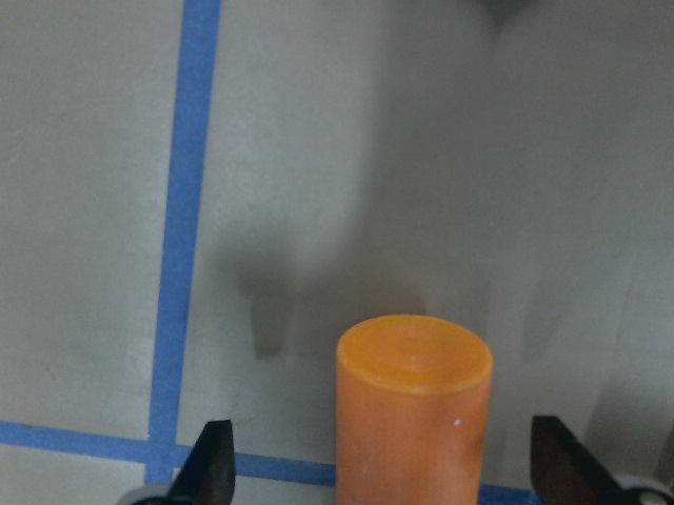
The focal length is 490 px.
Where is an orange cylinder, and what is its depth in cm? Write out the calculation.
Pixel: (413, 372)
Endpoints: (336, 409), (487, 409)
Apparent span = 487 - 336 = 151 px
True span: about 4.5 cm
Depth = focal length * true span / apparent span = 490 * 4.5 / 151 = 14.6 cm
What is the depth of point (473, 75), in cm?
14.6
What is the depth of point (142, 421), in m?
0.176
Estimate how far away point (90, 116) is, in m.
0.144
